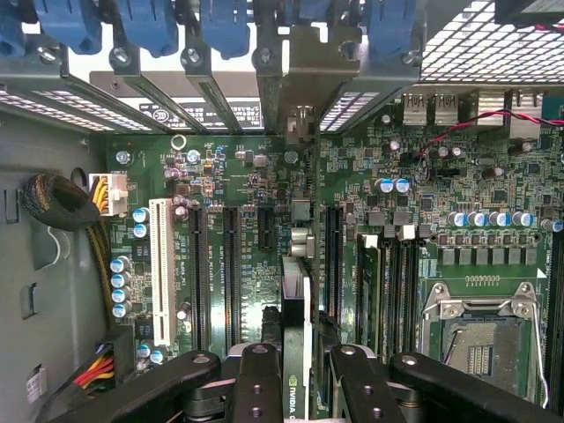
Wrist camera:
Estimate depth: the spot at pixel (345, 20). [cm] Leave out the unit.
9.4
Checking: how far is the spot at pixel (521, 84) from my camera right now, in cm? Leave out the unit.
17.4
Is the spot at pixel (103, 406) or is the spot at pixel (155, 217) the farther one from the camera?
spot at pixel (155, 217)
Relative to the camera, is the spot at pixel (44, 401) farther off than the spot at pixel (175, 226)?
Nope
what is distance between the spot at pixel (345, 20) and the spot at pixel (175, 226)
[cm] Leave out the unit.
15.3
